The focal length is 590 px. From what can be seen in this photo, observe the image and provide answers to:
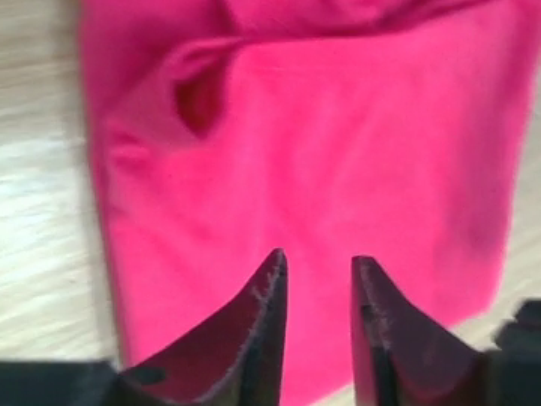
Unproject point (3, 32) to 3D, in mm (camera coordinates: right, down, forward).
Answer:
(-76, -49, 176)

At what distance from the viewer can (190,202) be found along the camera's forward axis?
8.64 inches

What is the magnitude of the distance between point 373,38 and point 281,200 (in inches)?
2.91

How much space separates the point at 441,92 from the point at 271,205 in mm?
95

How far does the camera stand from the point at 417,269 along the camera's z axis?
301 millimetres

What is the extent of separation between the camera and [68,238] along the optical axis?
212mm

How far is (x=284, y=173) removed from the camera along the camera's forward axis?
0.772ft

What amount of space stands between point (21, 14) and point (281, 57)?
0.274ft

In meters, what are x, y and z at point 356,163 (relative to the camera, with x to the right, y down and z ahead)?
(0.037, -0.017, 0.252)

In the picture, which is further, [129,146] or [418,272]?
[418,272]

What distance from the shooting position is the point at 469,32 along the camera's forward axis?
0.256 meters

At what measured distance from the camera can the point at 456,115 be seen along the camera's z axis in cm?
27.4

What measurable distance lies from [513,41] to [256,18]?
0.143 metres

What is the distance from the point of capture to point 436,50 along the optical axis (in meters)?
0.248

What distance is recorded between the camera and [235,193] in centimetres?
22.3

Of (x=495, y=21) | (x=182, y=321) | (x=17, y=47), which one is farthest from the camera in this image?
(x=495, y=21)

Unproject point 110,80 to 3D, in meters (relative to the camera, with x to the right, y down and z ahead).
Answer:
(-0.051, -0.039, 0.194)

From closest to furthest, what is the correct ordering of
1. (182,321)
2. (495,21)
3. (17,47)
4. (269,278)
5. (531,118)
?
1. (269,278)
2. (17,47)
3. (182,321)
4. (495,21)
5. (531,118)

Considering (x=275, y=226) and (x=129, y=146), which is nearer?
(x=129, y=146)

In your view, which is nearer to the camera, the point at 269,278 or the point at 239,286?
the point at 269,278

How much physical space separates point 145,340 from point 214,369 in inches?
6.56

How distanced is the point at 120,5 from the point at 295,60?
2.50 inches

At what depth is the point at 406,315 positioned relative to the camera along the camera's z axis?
3.93 inches
